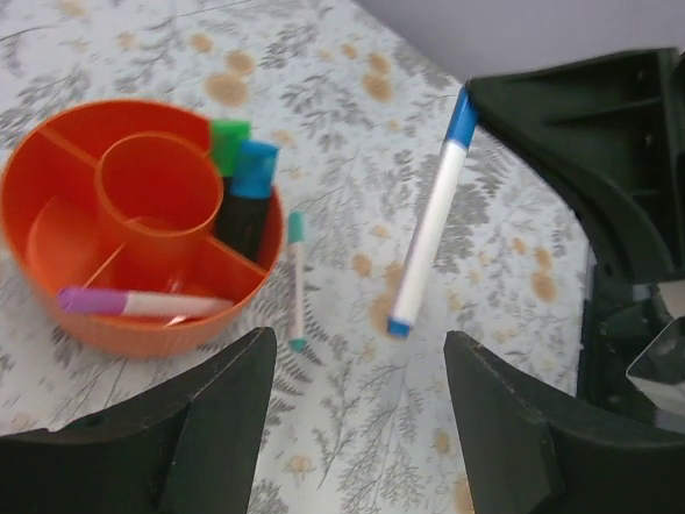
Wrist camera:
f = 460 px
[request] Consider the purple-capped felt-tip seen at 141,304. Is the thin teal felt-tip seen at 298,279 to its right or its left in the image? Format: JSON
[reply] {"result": "right"}
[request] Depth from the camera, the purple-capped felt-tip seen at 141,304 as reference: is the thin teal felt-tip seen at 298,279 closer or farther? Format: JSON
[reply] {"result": "farther"}
